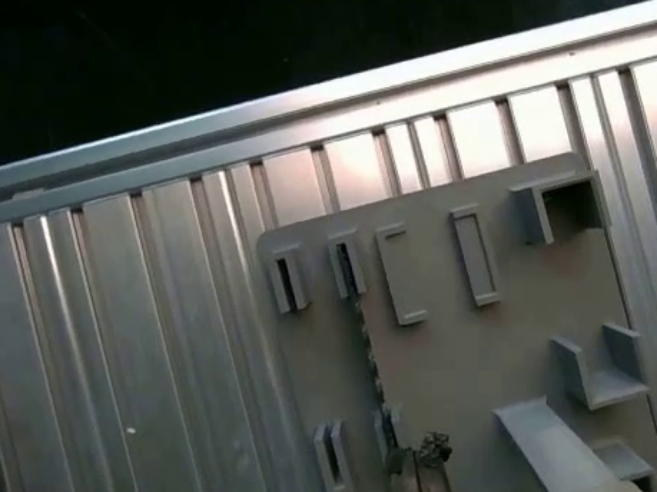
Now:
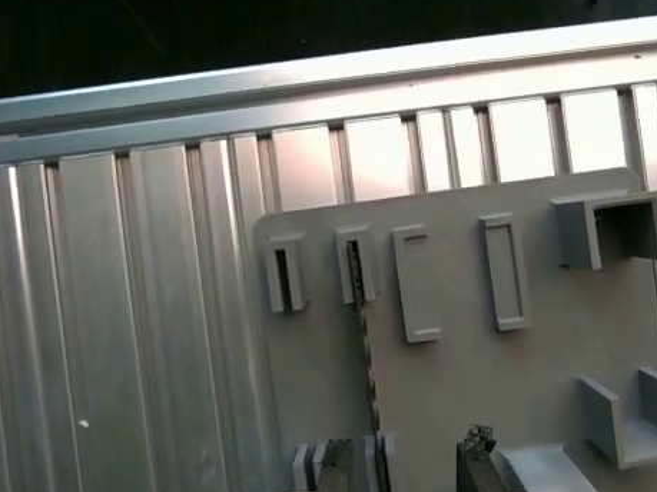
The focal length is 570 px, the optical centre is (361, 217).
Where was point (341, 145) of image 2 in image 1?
[323, 162]
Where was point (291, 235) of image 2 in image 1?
[289, 246]
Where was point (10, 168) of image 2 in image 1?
[42, 217]
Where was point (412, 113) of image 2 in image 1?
[382, 127]
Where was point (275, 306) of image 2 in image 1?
[282, 309]
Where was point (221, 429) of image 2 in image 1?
[249, 421]
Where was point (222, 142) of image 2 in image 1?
[220, 173]
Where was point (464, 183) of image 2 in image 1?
[433, 183]
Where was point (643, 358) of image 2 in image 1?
[606, 314]
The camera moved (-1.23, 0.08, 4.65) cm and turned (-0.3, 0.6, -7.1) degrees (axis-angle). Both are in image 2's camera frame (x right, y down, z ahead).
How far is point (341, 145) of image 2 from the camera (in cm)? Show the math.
In image 1: (323, 162)
Lens distortion: small
Corrected for the turn = (323, 162) rotated by (0.3, -0.6, 7.1) degrees = (324, 154)
Shift in x = 324 − 341 = -17 px
Pixels from centre = 324 − 361 = -37 px
Depth = (focal length × move right − pixels from centre × move ahead) / shift = (570 × (-1.23) − (-37) × 4.65) / (-17) = (-701.1 − (-172.05)) / (-17) = -529.05 / (-17) = 31.1 cm
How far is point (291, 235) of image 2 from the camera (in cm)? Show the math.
In image 1: (289, 246)
Lens distortion: small
Corrected for the turn = (289, 246) rotated by (0.3, -0.6, 7.1) degrees = (280, 234)
Shift in x = 280 − 291 = -11 px
Pixels from centre = 280 − 361 = -81 px
Depth = (focal length × move right − pixels from centre × move ahead) / shift = (570 × (-1.23) − (-81) × 4.65) / (-11) = (-701.1 − (-376.65)) / (-11) = -324.45 / (-11) = 29.5 cm
